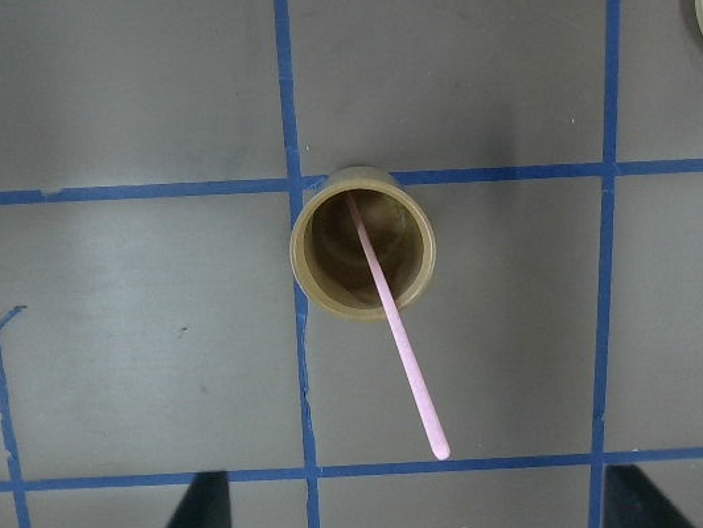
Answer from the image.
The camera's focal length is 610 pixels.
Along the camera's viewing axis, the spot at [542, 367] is 49.2 cm out.
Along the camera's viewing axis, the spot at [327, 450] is 51.0 cm out.
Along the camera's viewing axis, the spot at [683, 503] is 51.6 cm out.
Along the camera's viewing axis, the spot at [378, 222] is 46.2 cm out.
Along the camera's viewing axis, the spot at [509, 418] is 50.2 cm out.
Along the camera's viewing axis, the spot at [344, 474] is 51.4 cm out.
